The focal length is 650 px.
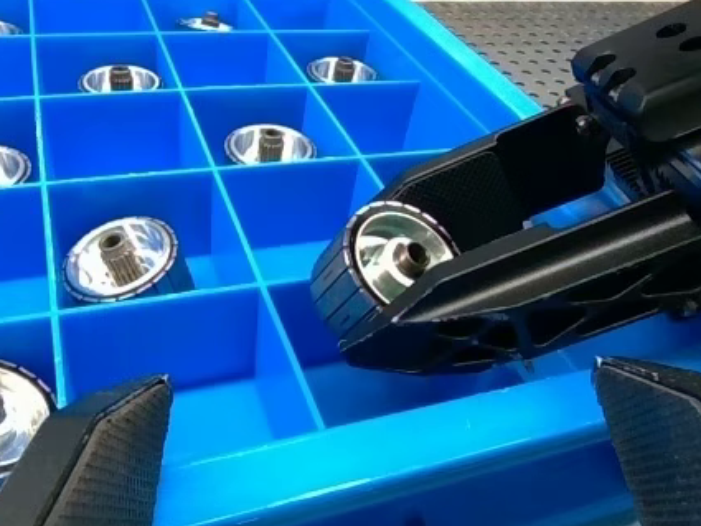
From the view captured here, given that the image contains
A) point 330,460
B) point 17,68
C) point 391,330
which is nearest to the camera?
point 330,460

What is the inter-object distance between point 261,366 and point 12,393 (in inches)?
2.42

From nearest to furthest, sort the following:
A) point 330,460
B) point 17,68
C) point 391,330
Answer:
point 330,460 < point 391,330 < point 17,68

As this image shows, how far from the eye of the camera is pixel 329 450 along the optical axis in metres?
0.108

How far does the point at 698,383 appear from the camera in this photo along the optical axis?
84 millimetres

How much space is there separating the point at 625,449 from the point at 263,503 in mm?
55

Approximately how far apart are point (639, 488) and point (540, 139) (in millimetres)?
99

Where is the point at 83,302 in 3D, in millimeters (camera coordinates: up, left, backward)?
(-11, 72, -173)

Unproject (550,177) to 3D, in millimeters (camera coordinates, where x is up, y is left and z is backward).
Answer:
(22, -52, -174)

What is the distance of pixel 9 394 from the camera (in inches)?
5.53

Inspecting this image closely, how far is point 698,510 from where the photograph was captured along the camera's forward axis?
7.7 cm

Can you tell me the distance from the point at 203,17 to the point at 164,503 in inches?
10.06

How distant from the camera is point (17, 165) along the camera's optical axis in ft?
0.667

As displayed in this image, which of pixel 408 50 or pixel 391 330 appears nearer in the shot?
pixel 391 330

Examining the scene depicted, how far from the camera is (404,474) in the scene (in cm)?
10.8

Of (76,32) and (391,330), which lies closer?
(391,330)

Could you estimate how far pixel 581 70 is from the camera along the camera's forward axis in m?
0.157

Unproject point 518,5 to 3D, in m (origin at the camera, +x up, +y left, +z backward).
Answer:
(0.215, -0.140, -0.562)

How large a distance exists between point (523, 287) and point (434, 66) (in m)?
0.145

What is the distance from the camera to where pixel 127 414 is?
83 mm

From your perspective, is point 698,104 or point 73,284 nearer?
point 698,104

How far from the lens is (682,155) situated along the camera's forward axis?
0.127 metres
